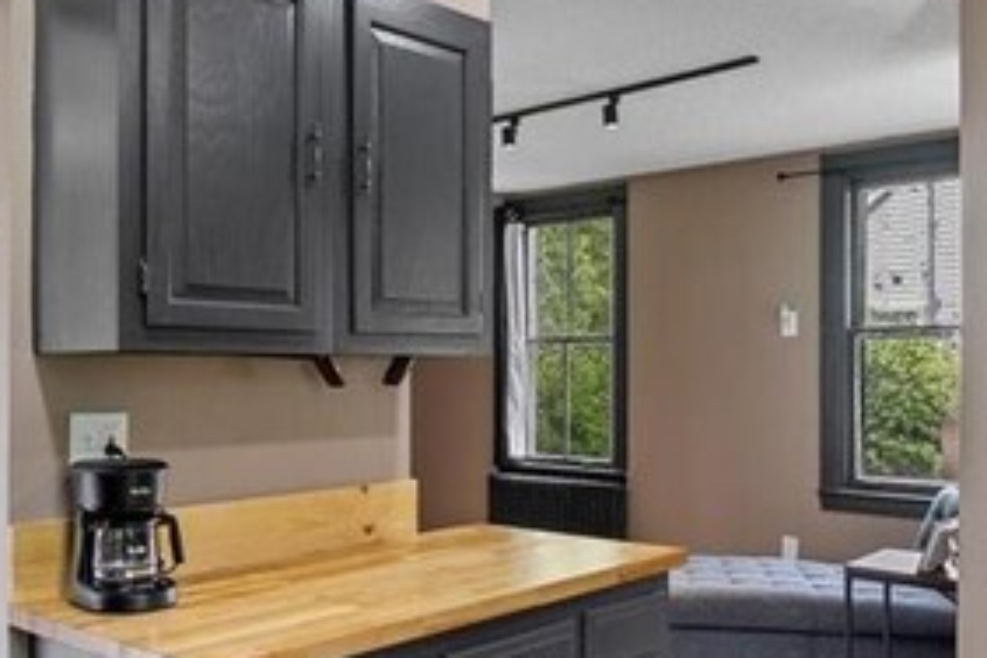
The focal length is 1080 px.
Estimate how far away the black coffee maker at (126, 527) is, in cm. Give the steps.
Endpoints: (118, 443), (118, 614)
Actual span ≈ 31.4 cm
Apparent span = 614 − 443 = 171 px
Distance = focal length × actual span ÷ apparent span = 1080 × 31.4 ÷ 171 = 198.3 cm
